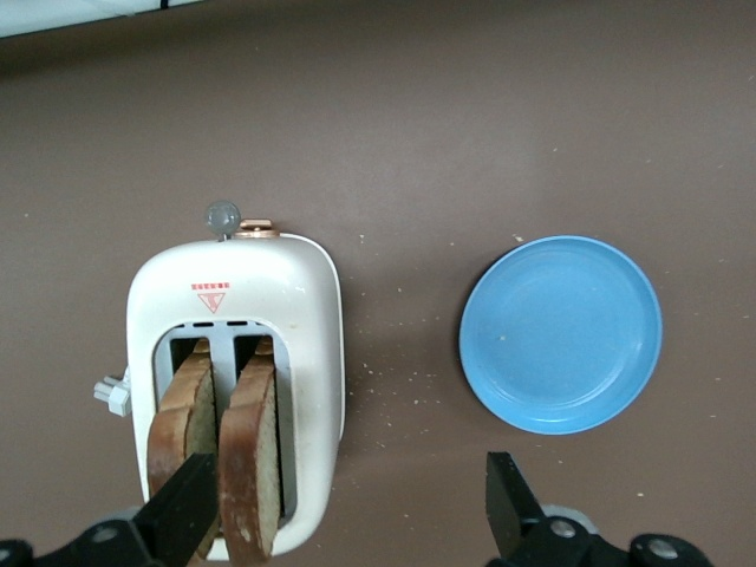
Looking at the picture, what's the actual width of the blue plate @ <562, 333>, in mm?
199 mm
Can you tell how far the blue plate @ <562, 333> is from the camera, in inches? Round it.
18 in
